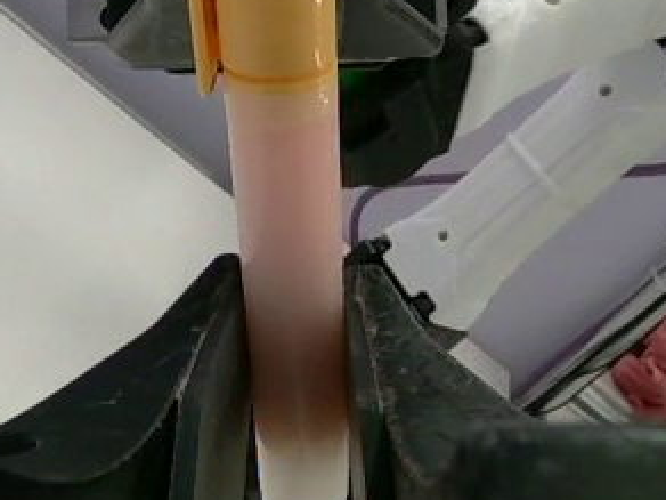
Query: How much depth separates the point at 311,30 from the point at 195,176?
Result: about 26.8 inches
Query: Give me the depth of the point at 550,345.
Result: about 35.2 inches
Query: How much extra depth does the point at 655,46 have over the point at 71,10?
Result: about 10.2 inches
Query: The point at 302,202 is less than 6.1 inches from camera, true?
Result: yes
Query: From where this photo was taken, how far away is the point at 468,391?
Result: about 3.5 inches
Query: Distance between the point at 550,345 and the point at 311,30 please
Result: about 32.7 inches
